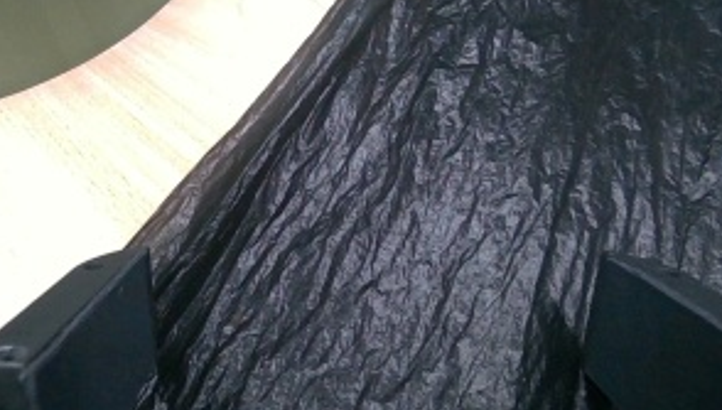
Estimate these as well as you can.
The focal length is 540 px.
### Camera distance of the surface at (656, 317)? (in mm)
76mm

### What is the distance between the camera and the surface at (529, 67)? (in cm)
14.5cm

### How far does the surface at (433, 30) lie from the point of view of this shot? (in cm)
15.0cm

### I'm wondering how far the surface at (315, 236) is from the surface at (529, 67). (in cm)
7.5cm

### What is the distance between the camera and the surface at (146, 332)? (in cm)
7.9cm

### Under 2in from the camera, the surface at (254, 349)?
nope

